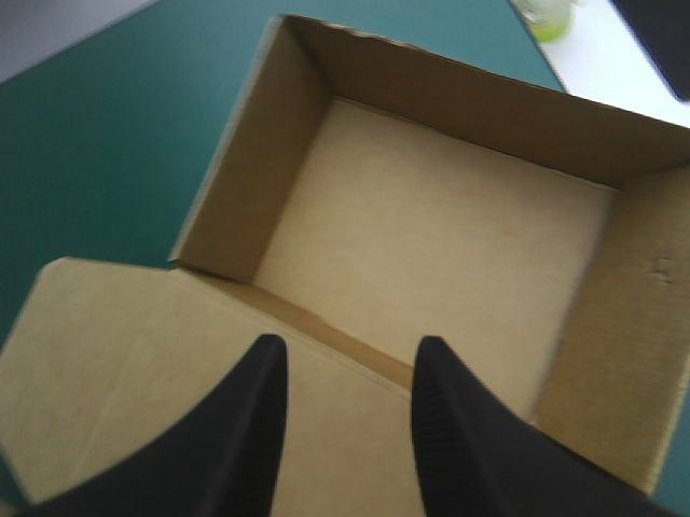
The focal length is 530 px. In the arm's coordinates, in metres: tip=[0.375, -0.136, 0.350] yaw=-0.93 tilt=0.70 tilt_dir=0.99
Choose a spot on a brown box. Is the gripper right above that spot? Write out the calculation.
Brown box: at (431, 226)
Spot straight below the gripper: (448, 386)
Error right in the picture ~ -0.009 m
Error up in the picture ~ 0.119 m
Picture right, in the arm's axes = (cos(yaw), sin(yaw)) = (cos(-0.93), sin(-0.93)) = (0.598, -0.802)
Picture up, in the arm's axes = (-sin(yaw), cos(yaw)) = (0.802, 0.598)
Move = error right * picture right + error up * picture up = -0.009 * (0.598, -0.802) + 0.119 * (0.802, 0.598) = (0.090, 0.078) m
Goal = tip + move = (0.375, -0.136) + (0.090, 0.078) = (0.465, -0.058) m
Distance to move = sqrt(0.090**2 + 0.078**2) = 0.119 m
Lined up (within 0.02 m)? 0.119 >= 0.02, so no
